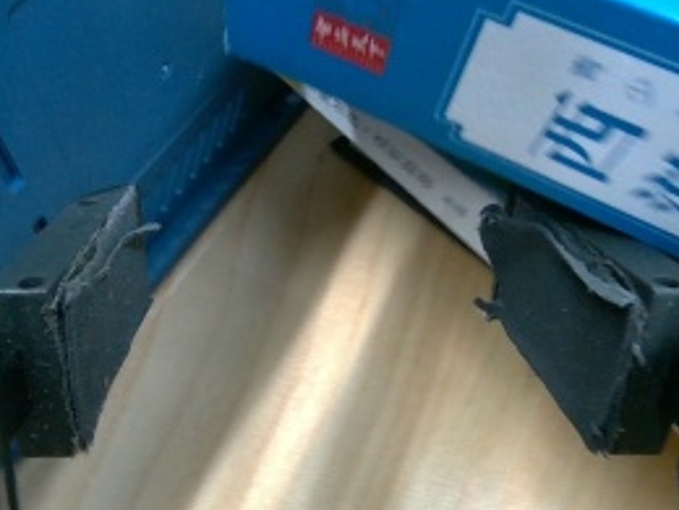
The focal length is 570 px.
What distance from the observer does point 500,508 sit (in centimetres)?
12.9

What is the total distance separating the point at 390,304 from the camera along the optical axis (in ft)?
0.496

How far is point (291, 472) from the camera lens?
12.7 cm

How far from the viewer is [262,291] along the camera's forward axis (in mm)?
149

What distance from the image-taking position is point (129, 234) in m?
0.093

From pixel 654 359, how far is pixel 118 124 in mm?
98

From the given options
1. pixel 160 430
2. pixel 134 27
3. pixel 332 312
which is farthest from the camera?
pixel 332 312

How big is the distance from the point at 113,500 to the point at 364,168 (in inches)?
4.40

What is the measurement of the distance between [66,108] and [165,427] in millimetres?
74

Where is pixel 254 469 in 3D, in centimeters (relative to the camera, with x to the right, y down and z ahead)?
(-1.9, 4.8, 12.6)

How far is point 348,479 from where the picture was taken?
12.8 centimetres

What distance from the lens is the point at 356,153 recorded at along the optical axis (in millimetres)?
175

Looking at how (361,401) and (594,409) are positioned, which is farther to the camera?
(361,401)

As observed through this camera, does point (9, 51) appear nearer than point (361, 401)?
Yes

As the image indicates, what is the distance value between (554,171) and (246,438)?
0.291ft

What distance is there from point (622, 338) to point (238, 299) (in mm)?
96

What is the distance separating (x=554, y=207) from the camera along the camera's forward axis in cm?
8.9

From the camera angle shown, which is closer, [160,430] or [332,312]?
[160,430]

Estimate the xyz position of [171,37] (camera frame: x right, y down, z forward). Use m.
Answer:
(-0.035, -0.045, 0.112)

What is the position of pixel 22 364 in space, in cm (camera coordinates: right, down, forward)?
(-4.2, 1.4, 7.1)

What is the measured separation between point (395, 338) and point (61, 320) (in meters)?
0.091

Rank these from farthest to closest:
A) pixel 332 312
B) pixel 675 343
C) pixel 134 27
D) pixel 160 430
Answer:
pixel 332 312, pixel 160 430, pixel 134 27, pixel 675 343

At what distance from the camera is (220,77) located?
139 millimetres
